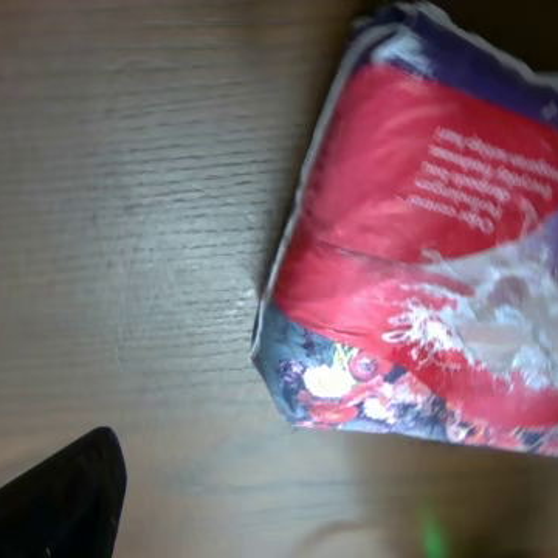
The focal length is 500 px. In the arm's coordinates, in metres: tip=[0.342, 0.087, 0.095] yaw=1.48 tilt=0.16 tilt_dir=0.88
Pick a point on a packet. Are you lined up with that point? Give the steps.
Packet: pixel (521, 222)
Going straight down, the gripper lands at: (309, 293)
Offset right in the image: about 0.057 m
Offset up in the image: about 0.022 m
Image right, in the arm's axes = (cos(yaw), sin(yaw)) = (cos(1.48), sin(1.48)) = (0.091, 0.996)
Image up, in the arm's axes = (-sin(yaw), cos(yaw)) = (-0.996, 0.091)
Move = offset right * image right + offset up * image up = 0.057 * (0.091, 0.996) + 0.022 * (-0.996, 0.091) = (-0.017, 0.059) m
Target = tip + move = (0.342, 0.087) + (-0.017, 0.059) = (0.325, 0.146) m
Length of the move = sqrt((-0.017)^2 + 0.059^2) = 0.061 m
Lined up (within 0.02 m)? 0.061 >= 0.02, so no
